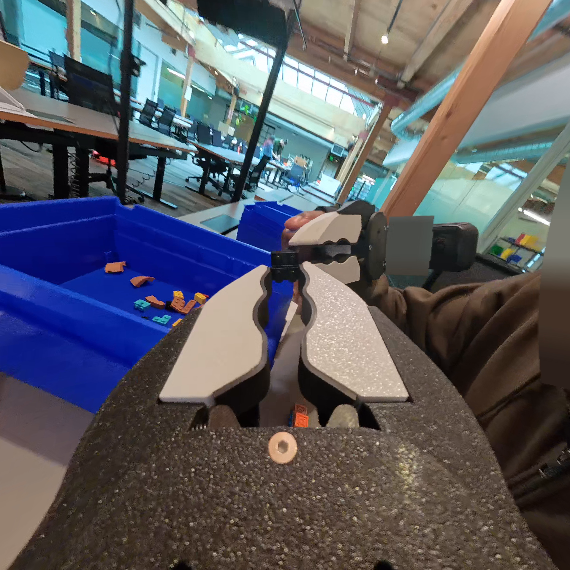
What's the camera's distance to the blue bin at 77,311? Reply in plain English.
That's 16.1 cm.

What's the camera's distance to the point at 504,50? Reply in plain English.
That's 120.6 cm.

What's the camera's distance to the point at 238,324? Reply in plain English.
That's 8.6 cm.

